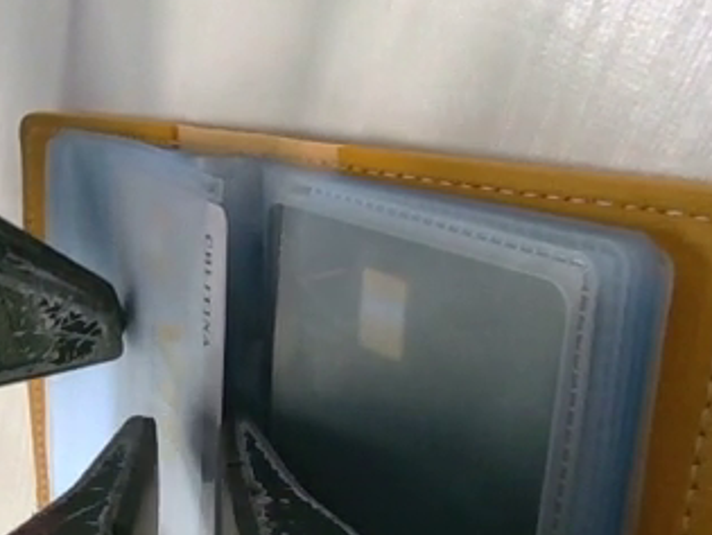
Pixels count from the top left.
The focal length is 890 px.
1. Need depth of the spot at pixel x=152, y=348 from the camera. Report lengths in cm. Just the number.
15.9
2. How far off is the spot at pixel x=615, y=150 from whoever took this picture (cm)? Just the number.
10.2
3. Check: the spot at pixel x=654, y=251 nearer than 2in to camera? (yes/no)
No.
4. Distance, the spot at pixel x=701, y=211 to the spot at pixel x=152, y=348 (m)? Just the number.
0.098
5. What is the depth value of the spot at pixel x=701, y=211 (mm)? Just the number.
95
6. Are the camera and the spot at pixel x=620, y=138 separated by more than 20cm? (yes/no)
No.
